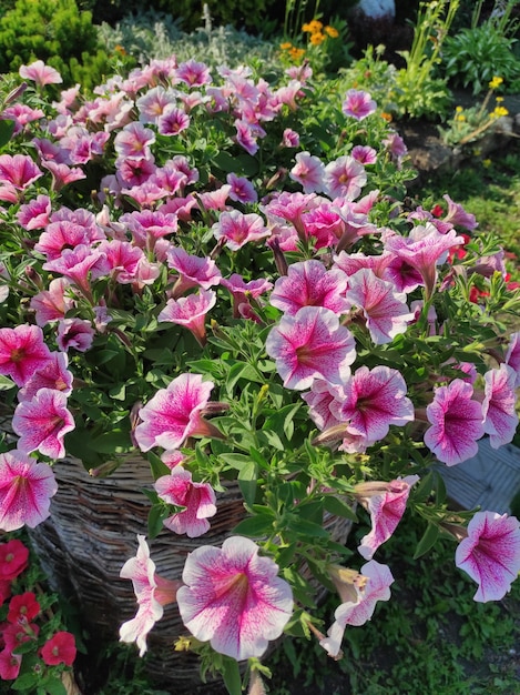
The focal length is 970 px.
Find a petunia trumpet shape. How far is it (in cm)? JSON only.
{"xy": [234, 598], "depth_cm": 57.9}
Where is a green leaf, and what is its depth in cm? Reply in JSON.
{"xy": [248, 482], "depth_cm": 62.7}
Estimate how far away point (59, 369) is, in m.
0.69
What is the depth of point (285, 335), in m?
0.62
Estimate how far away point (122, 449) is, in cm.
70.2
